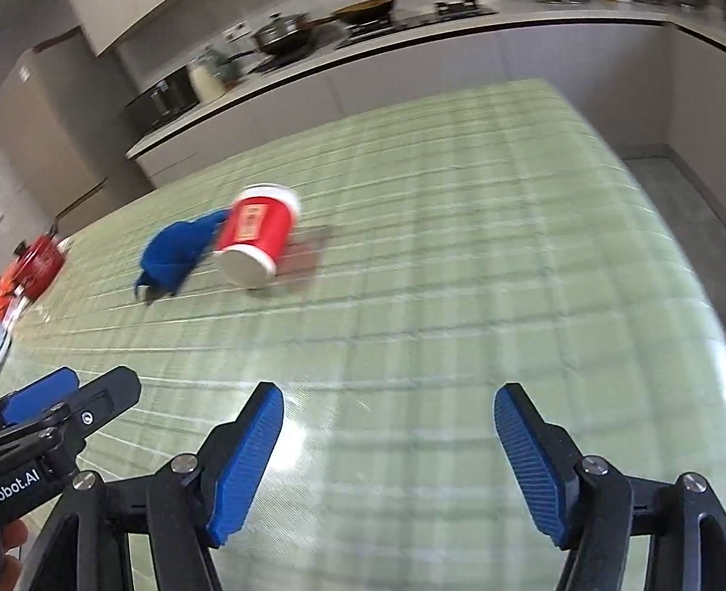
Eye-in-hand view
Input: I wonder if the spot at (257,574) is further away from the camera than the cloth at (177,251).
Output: Nope
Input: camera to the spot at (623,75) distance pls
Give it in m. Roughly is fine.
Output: 1.15 meters
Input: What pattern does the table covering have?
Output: A checked pattern of crossing lines
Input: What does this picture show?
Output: A gripper's open jaws are above a table in a kitchen, with a few items on the table and cookware on the counter behind.
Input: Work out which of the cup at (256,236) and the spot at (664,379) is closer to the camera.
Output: The spot at (664,379)
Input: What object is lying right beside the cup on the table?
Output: A blue cloth is lying right beside the cup.
